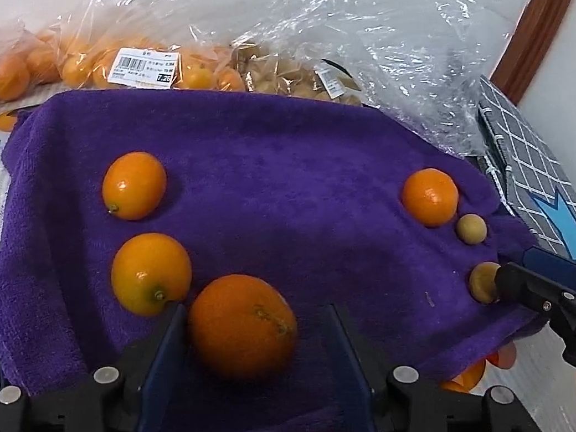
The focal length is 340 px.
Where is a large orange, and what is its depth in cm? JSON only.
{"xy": [242, 325], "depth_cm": 10.5}
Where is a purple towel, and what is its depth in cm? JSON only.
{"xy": [287, 171], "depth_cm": 23.0}
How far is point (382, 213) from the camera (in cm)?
22.4
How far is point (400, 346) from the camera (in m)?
0.154
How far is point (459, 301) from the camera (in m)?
0.184
